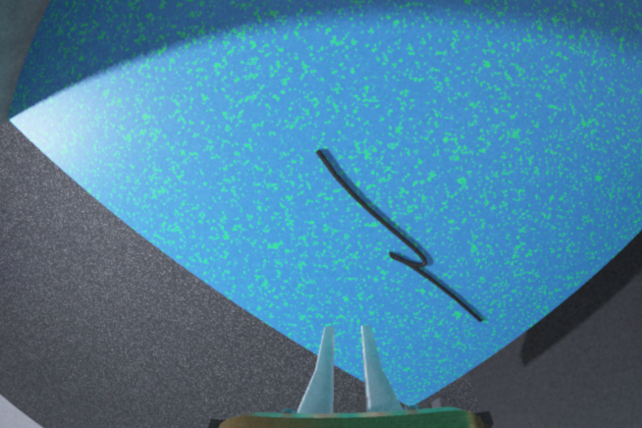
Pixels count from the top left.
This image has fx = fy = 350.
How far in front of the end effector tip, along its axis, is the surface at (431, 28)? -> 20.3 cm
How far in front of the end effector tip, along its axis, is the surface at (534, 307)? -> 20.3 cm
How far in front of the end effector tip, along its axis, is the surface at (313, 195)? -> 20.6 cm
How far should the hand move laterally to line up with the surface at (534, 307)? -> Right: 25.0 cm
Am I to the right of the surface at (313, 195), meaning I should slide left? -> Yes
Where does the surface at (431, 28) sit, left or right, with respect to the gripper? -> Right
